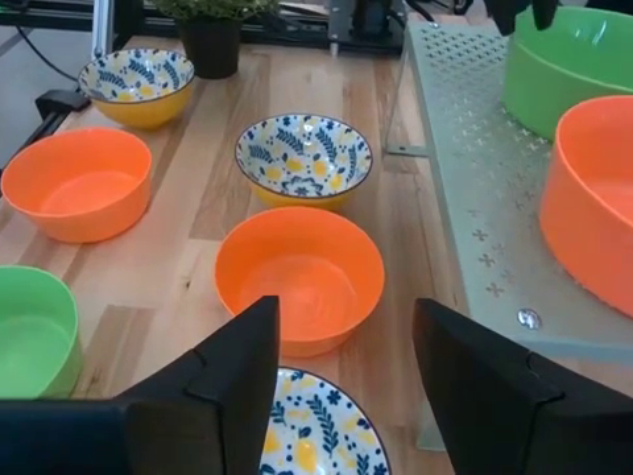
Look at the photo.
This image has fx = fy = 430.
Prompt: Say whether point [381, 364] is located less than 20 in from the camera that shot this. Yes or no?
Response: yes

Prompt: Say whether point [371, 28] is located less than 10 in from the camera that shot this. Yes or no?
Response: no

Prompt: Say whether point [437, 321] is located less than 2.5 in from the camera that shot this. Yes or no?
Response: no

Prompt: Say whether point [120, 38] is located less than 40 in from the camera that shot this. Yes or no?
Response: yes

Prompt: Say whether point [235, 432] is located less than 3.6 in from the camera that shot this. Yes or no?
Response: yes

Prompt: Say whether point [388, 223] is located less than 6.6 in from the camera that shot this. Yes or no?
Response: no

